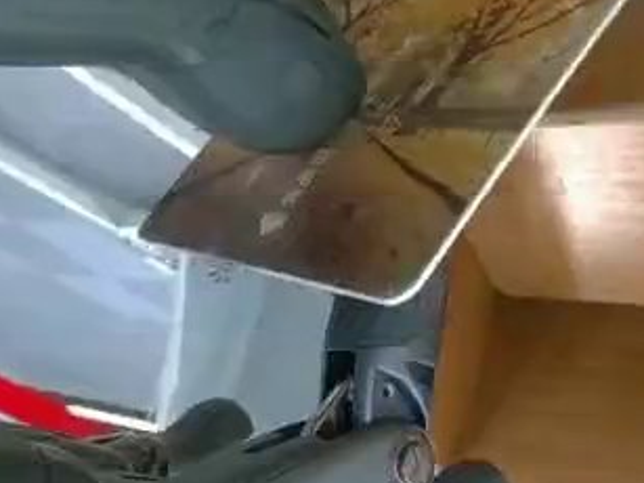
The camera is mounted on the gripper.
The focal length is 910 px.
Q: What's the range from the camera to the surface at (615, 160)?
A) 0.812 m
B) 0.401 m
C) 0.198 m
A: C)
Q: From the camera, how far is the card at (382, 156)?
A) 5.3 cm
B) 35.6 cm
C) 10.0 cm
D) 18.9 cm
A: C)
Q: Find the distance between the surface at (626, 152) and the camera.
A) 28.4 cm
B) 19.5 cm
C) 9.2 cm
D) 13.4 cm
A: B)
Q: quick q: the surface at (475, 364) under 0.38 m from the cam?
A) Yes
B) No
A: A)
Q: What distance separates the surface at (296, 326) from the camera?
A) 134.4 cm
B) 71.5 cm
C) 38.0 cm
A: A)
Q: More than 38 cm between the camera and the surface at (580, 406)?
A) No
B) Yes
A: A)
